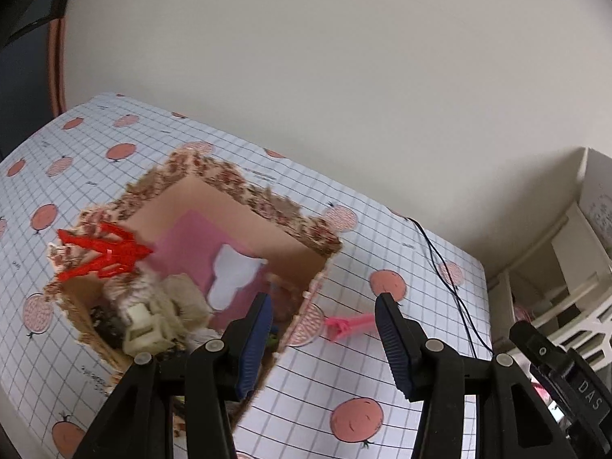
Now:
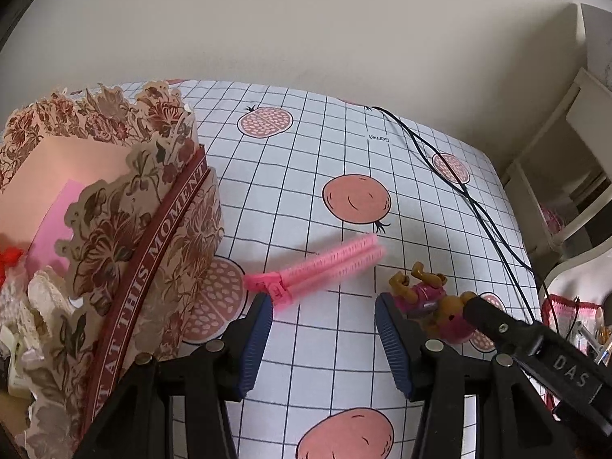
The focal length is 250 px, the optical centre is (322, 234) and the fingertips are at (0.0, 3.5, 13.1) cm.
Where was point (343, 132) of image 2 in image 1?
[387, 238]
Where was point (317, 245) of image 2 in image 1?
[364, 309]
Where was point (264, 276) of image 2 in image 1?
[337, 319]
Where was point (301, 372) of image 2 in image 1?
[344, 371]
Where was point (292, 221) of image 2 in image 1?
[352, 292]
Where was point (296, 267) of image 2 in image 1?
[353, 317]
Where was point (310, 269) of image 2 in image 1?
[361, 320]
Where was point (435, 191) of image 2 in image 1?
[435, 289]
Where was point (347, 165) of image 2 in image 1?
[386, 263]
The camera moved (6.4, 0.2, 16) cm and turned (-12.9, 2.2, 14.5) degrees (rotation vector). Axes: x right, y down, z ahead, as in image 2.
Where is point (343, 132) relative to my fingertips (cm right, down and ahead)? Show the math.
In image 1: (387, 238)
Lens distortion: too large to triangulate
Depth by eye ≈ 29.0 cm
Right of the camera ≈ 2.6 cm
Down from the camera ≈ -12.6 cm
Offset = (right, down, depth) - fingertips = (2.6, -12.6, 29.0) - (0.0, 3.5, 13.1) = (2.6, -16.1, 15.9) cm
Between the fingers? no
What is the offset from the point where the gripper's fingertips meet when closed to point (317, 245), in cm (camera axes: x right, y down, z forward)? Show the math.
In image 1: (364, 309)
Lens distortion: small
With the camera's turn undone = (364, 309) rotated by (12.9, -2.2, -14.5) degrees = (363, 240)
Shift in x = 363 - 317 = 46 px
Pixels from centre = 363 - 322 = 41 px
Depth = (focal length * move right - pixels from centre * move ahead) / shift = (250 * 6.4 - 41 * 16) / 46 = (1600 - 656) / 46 = 944 / 46 = 20.5 cm
Right of the camera = (x - centre x) * depth / focal length = (317 - 322) * 20.5 / 250 = -0.4 cm
Down from the camera = (y - centre y) * depth / focal length = (245 - 234) * 20.5 / 250 = 0.9 cm
Offset = (right, down, depth) - fingertips = (-0.4, 0.9, 20.5) - (0.0, 3.5, 13.1) = (-0.4, -2.6, 7.4) cm
Between the fingers? no
